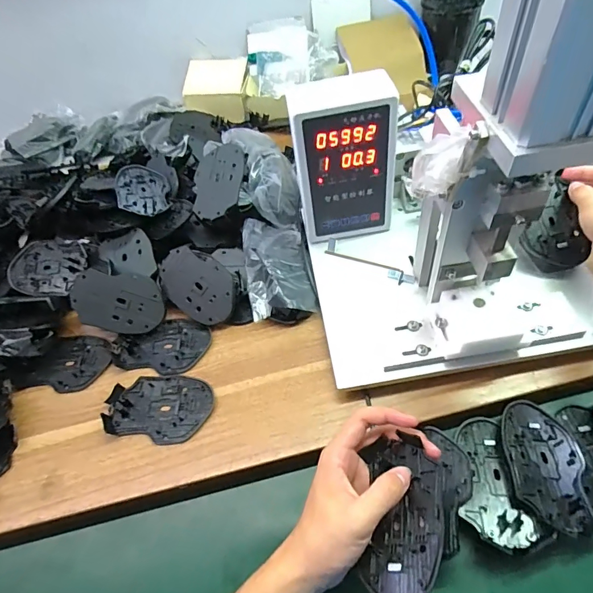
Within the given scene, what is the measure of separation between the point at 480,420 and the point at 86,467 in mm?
401

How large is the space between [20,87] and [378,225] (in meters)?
1.355

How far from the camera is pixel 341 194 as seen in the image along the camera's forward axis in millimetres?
486

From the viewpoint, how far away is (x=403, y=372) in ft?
1.357

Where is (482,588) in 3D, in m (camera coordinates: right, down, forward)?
(0.158, 0.248, 0.349)

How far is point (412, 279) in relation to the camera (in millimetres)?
484

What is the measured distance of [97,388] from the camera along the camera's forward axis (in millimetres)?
470

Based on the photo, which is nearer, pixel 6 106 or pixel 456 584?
pixel 456 584

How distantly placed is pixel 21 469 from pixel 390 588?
37.4 cm

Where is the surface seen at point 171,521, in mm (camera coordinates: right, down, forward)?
(-125, 224, 409)

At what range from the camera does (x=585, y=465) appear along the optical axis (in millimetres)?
384

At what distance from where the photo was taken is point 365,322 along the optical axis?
45.2cm

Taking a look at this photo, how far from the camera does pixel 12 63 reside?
4.052ft

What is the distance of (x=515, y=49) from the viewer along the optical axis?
22.3cm

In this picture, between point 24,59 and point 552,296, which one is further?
point 24,59

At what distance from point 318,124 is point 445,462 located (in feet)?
1.152

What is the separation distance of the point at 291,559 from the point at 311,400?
152 mm

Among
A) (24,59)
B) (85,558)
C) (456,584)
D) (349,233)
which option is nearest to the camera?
(456,584)

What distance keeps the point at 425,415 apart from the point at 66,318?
449 mm

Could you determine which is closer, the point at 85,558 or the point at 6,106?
the point at 85,558

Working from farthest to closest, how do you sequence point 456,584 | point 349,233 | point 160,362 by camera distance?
point 349,233 > point 160,362 > point 456,584

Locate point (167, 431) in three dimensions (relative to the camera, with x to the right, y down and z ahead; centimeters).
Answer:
(-13.5, 14.0, 42.8)

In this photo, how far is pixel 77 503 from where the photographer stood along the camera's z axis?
39.6cm
